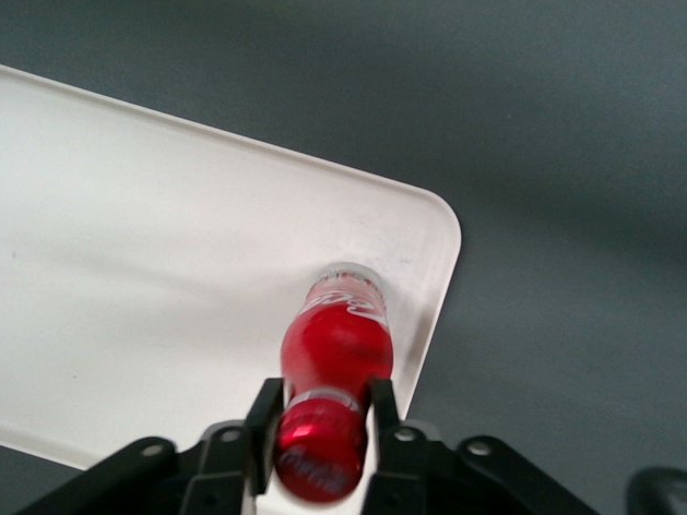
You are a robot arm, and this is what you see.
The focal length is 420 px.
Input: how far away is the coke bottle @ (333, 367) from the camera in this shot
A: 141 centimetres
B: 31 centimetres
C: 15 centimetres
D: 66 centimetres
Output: C
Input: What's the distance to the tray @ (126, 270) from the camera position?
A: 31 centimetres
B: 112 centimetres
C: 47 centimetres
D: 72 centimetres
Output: A
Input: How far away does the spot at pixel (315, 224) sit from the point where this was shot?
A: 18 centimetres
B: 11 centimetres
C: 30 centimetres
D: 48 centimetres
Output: C
